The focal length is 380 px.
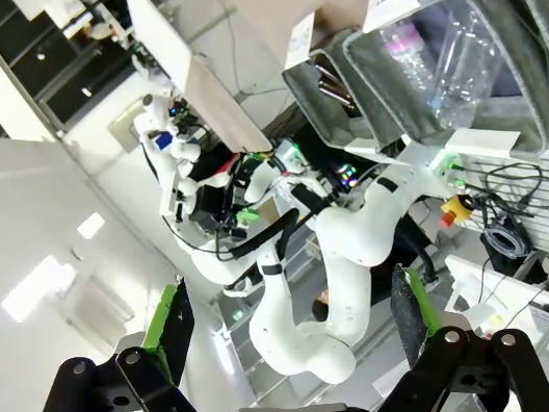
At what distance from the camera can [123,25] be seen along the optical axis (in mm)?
4261

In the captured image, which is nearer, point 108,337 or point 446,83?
point 446,83

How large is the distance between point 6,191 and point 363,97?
12.882 feet

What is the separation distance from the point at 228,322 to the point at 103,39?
455.8 cm

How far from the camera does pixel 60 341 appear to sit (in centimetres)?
246.6

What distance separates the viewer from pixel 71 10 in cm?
408.8

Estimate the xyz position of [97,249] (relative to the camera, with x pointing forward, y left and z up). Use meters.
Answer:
(4.093, 2.083, -0.516)

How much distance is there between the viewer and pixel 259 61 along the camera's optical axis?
2.876 m

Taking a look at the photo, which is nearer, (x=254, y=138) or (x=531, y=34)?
(x=531, y=34)

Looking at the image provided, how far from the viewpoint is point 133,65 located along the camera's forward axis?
505.3 cm

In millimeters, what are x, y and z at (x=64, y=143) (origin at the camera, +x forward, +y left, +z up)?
(5182, 3251, 960)

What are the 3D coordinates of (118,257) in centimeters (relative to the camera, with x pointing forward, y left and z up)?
(439.2, 194.1, -64.6)

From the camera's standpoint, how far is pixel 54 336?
2448 mm

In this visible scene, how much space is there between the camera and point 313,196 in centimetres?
221.6

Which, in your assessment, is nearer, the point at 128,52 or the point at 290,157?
the point at 290,157

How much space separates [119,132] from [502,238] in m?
5.482

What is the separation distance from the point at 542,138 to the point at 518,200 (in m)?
0.539

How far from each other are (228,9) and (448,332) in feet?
10.418

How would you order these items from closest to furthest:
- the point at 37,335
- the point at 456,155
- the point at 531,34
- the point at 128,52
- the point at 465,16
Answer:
the point at 531,34, the point at 465,16, the point at 456,155, the point at 37,335, the point at 128,52

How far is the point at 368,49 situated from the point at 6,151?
473.9 cm

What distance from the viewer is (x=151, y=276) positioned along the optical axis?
4.781 m

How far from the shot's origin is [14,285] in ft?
8.039

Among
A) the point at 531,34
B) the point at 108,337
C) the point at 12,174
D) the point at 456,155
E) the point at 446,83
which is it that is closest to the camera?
the point at 531,34
